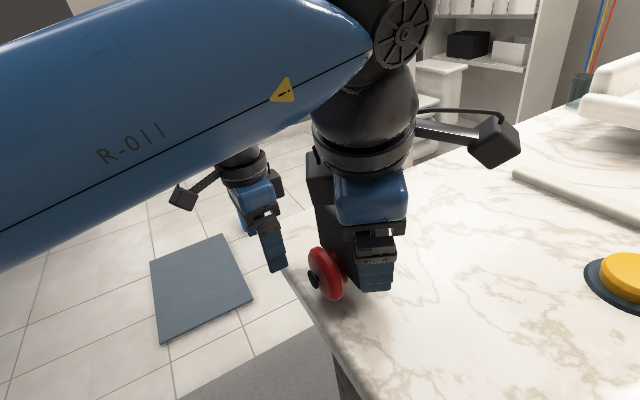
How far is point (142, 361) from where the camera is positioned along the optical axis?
1.340 meters

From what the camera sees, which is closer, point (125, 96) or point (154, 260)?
point (125, 96)

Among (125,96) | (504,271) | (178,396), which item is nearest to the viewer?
(125,96)

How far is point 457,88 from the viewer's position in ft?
7.441

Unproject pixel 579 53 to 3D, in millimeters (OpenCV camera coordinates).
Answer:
(1796, -1014, 2291)

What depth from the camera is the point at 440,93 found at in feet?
7.488

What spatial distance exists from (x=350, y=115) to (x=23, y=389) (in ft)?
5.953

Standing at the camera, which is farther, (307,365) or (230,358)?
(230,358)

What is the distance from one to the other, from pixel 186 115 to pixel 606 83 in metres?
0.899

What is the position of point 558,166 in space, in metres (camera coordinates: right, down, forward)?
(0.509, -0.071, 0.706)

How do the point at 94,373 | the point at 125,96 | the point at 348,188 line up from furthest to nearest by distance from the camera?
the point at 94,373 > the point at 348,188 > the point at 125,96

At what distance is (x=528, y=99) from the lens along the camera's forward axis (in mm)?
2121

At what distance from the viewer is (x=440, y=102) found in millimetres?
2313

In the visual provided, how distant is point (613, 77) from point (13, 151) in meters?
0.956

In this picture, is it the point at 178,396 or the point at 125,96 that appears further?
the point at 178,396

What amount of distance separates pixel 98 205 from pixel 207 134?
50mm

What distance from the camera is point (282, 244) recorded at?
1.523 ft

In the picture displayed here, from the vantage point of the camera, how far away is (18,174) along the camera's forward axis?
10.7 cm

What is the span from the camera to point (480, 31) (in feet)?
7.899

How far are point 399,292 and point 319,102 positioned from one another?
39.5 cm

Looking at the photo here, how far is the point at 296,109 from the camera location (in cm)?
14.5

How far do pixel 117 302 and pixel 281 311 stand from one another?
846 mm

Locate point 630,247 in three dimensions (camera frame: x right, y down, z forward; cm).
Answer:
(46.7, 7.1, 49.8)
